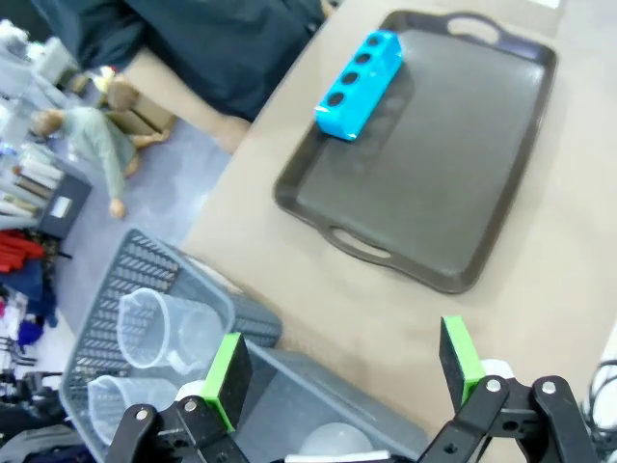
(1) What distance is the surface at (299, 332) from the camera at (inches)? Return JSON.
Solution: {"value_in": 16.7}
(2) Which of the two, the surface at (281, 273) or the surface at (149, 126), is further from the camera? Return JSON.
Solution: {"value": "surface at (149, 126)"}
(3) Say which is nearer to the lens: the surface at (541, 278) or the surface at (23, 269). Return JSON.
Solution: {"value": "surface at (541, 278)"}
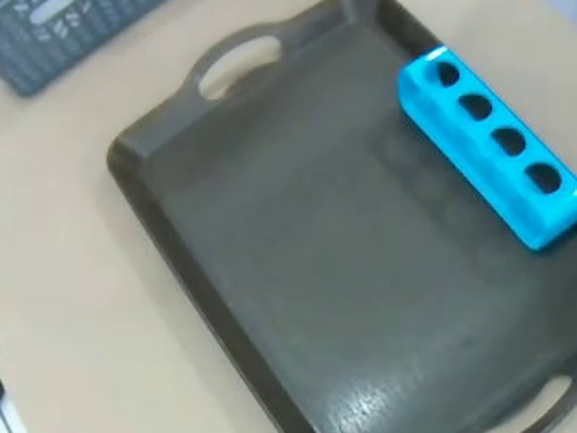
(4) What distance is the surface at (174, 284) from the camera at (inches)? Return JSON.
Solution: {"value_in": 21.1}
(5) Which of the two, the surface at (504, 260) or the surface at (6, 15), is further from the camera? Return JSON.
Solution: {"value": "surface at (6, 15)"}
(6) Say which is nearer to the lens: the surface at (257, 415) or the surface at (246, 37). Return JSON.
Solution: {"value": "surface at (257, 415)"}
